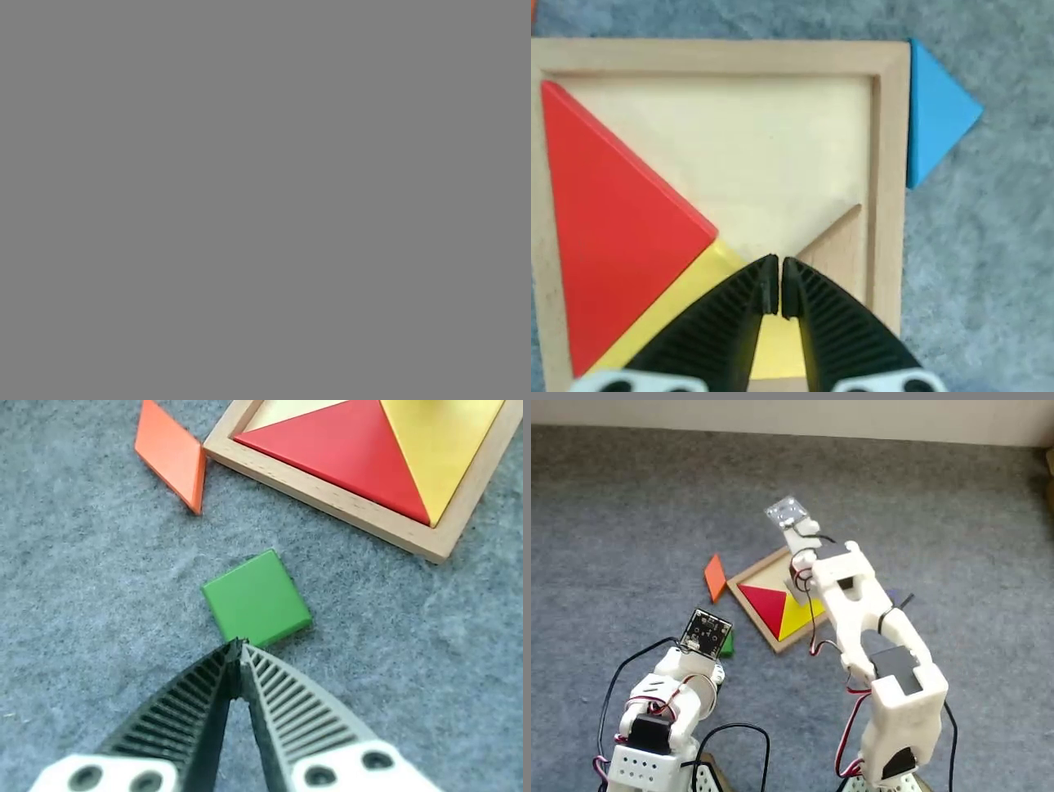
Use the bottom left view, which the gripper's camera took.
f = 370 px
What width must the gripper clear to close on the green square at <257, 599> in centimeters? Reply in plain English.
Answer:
About 3.6 cm across.
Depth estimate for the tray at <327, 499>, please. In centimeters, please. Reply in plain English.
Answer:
It's 16.0 cm away.
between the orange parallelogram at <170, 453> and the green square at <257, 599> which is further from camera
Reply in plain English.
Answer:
It would be the orange parallelogram.
